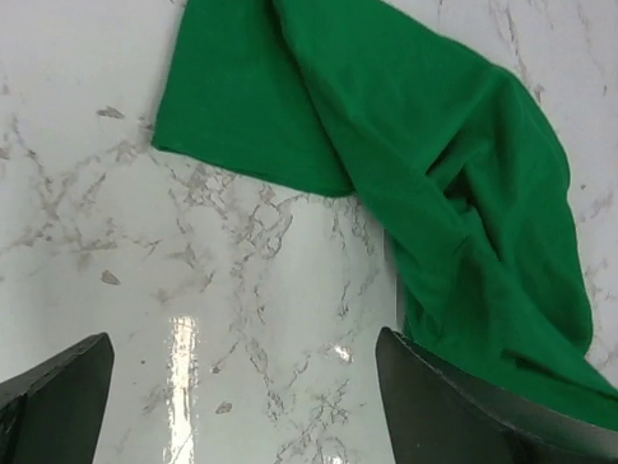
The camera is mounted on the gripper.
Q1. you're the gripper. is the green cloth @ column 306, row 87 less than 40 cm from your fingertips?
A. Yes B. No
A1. A.

